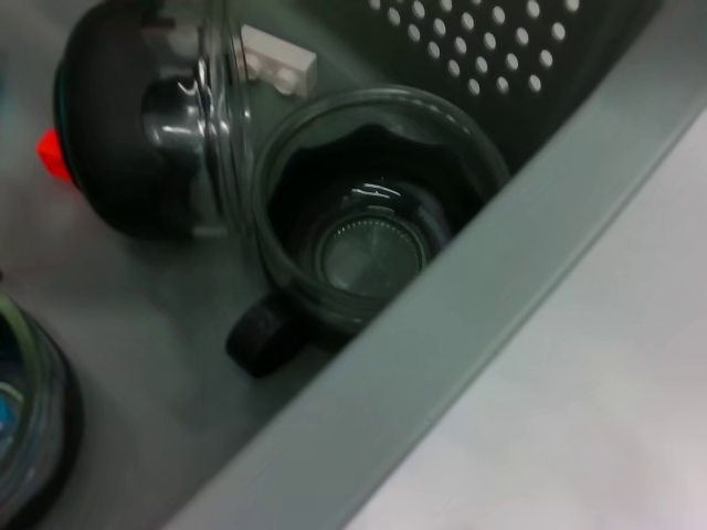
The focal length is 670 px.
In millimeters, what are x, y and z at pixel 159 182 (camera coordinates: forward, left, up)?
(186, 51, 24)

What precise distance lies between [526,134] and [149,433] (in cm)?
15.3

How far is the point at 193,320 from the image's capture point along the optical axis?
223mm

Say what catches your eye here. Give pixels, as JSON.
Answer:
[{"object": "clear glass teacup", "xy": [360, 221]}]

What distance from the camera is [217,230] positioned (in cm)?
20.8

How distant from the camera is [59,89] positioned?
0.604 ft

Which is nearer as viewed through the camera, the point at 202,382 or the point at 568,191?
the point at 568,191

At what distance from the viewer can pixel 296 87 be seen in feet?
0.842

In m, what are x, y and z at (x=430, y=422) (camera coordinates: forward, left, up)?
(0.061, -0.008, -0.014)

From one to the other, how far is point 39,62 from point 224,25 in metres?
0.115

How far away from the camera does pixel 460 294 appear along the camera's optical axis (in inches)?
2.59

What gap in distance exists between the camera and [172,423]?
20.7 cm

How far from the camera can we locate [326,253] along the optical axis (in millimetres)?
230

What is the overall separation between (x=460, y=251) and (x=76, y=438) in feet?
0.519

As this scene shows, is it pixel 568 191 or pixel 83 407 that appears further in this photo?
pixel 83 407

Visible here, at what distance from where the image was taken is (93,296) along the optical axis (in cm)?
22.7

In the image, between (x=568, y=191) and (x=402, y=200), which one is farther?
(x=402, y=200)
